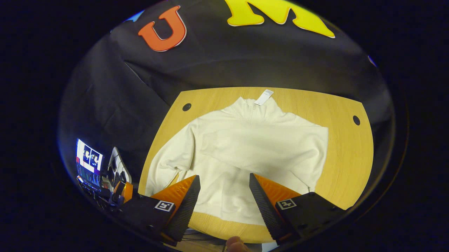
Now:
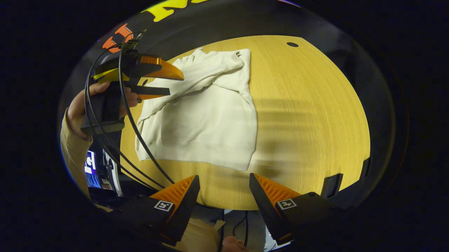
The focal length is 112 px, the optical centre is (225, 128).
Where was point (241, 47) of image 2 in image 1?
[317, 115]
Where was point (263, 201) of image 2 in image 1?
on the gripper
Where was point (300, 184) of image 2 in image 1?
out of view
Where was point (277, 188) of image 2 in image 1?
on the gripper
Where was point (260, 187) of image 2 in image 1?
on the gripper
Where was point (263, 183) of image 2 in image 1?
on the gripper
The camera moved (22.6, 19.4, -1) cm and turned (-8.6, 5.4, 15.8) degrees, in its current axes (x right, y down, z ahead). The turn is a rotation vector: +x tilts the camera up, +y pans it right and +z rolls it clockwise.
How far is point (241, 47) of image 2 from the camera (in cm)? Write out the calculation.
Same point in image 1: (317, 115)
Lens distortion: too large to triangulate
Depth by eye ≈ 35.2 cm
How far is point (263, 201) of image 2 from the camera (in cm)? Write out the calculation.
Same point in image 1: it moves with the camera, so can't triangulate
Depth by eye ≈ 8.5 cm
